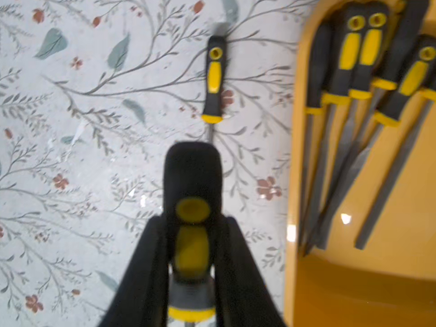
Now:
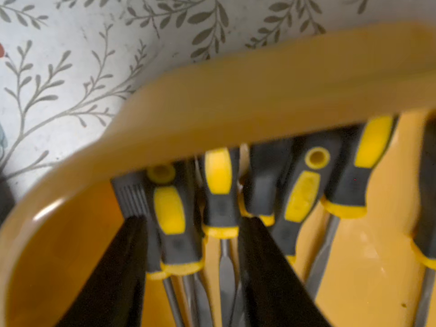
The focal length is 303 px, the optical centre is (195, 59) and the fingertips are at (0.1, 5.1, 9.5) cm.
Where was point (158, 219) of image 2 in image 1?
[341, 56]
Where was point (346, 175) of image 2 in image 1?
out of view
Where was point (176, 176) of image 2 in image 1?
[362, 27]
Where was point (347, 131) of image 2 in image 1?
out of view
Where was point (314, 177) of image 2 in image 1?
[423, 65]
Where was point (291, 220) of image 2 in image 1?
[403, 94]
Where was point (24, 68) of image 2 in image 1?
out of view
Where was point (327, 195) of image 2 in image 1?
[427, 85]
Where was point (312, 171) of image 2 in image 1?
[423, 61]
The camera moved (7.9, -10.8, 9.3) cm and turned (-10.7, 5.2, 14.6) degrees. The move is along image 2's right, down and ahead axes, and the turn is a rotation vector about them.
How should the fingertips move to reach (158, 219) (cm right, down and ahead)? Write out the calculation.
Match in image 1: (341, 56)
Lens distortion: small
With the camera's turn undone = (341, 56) rotated by (10.7, -5.2, -14.6) degrees = (300, -33)
Disparity in y = -33 - 219 = -252 px
Pixels from centre = -33 - 59 = -92 px
Depth = (focal length × move down - pixels from centre × move ahead) / disparity = (303 × (-10.8) - (-92) × 9.3) / (-252) = (-3272.4 - (-855.6)) / (-252) = -2416.8 / (-252) = 9.6 cm
Right of the camera ≈ -1.1 cm
Down from the camera ≈ 4.7 cm
From the fingertips = (right, down, depth) - fingertips = (-1.1, 4.7, 9.6) - (0.1, 5.1, 9.5) = (-1.2, -0.4, 0.1) cm
Is that point where the fingertips would close? yes
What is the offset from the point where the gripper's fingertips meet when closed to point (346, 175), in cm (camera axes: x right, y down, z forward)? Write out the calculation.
Match in image 1: out of view, so can't triangulate
Depth by eye ≈ 11.1 cm
Right of the camera ≈ 5.6 cm
Down from the camera ≈ 4.0 cm
From the fingertips = (right, down, depth) - fingertips = (5.6, 4.0, 11.1) - (0.1, 5.1, 9.5) = (5.5, -1.1, 1.6) cm
Is that point where the fingertips would close? no
